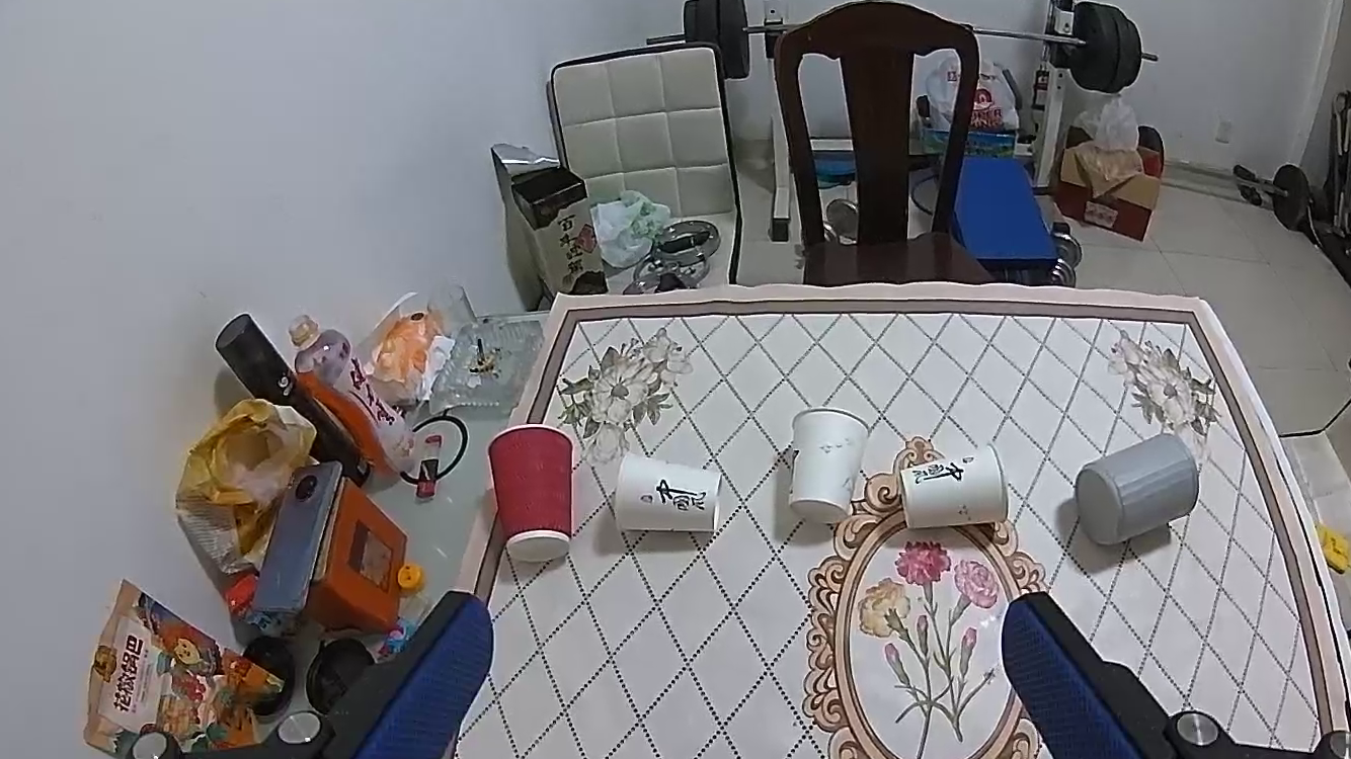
1. Determine if the red ribbed cup located at <533, 455> sits right or left of the paper cup located at <830, 437> in the picture.
A: left
B: right
A: left
2. In the camera view, which way is the oval floral medallion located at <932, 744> from the red ribbed cup located at <533, 455>: left or right?
A: right
B: left
A: right
3. Based on the photo, is the white printed cup located at <656, 497> narrow enough to grip with fingers that open to 9 centimetres?
A: No
B: Yes
B: Yes
4. Tell me whether the white printed cup located at <656, 497> is left or right of the oval floral medallion in the image.
A: right
B: left
B: left
5. Is the paper cup located at <830, 437> under 3 centimetres across?
A: No
B: Yes
A: No
6. In image coordinates, must the oval floral medallion move up or down to reach the paper cup located at <830, 437>?
A: up
B: down
A: up
7. Picture-wise, does getting the oval floral medallion to the red ribbed cup located at <533, 455> require moving it down or up?
A: up
B: down
A: up
